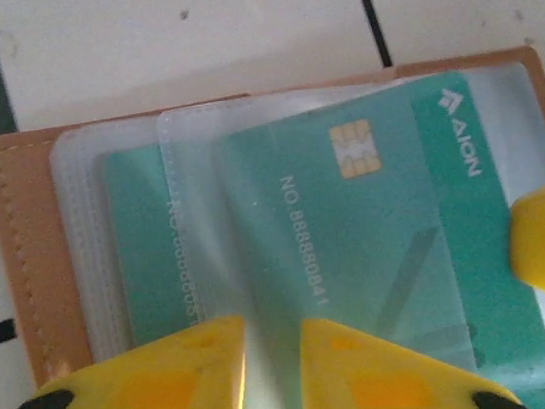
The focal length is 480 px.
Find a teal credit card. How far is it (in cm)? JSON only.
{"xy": [357, 196], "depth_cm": 9.7}
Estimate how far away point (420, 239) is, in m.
0.097
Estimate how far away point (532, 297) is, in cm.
9.8
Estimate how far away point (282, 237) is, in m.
0.097
